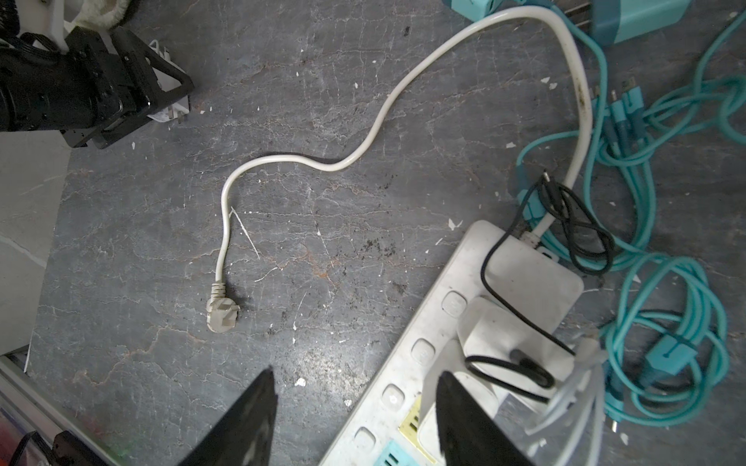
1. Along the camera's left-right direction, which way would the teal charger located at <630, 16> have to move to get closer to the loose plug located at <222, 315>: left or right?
Left
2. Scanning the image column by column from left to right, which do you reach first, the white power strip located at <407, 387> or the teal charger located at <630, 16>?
The white power strip
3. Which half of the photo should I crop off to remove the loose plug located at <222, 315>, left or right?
Left
